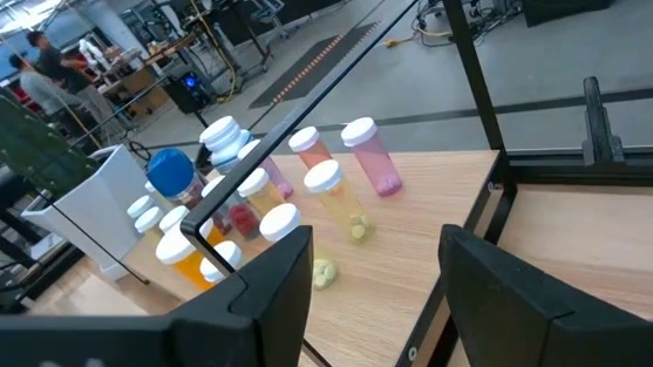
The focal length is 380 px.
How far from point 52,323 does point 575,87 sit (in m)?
2.118

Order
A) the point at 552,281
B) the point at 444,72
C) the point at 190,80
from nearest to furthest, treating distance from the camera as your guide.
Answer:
the point at 552,281, the point at 444,72, the point at 190,80

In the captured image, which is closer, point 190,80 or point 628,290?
point 628,290

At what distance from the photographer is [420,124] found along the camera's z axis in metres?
2.149

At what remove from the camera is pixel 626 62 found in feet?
5.440

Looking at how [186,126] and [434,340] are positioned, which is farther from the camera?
[186,126]

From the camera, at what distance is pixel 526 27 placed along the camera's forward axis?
241.0cm

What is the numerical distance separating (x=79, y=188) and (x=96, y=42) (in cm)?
501.7

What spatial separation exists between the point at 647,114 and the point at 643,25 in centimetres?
76.4

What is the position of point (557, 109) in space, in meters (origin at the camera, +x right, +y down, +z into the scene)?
(1.054, -0.337, 1.670)

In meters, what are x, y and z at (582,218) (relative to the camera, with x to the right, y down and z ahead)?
(0.175, 0.024, 0.251)

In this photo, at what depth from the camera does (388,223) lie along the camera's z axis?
279 millimetres

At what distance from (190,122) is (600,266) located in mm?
5060

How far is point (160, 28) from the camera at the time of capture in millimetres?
4749

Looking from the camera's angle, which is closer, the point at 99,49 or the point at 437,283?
the point at 437,283

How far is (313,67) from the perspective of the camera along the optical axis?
4.122 metres

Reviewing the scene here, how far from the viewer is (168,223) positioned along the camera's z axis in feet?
1.071

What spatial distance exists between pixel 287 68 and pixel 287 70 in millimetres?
112

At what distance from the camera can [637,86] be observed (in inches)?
59.93

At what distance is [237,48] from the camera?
18.070 feet

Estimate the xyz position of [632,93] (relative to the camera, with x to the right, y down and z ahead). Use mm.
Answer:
(1275, -376, 1505)

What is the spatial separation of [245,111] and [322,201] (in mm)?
4041

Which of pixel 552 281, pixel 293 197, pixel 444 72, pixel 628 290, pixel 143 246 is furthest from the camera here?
pixel 444 72
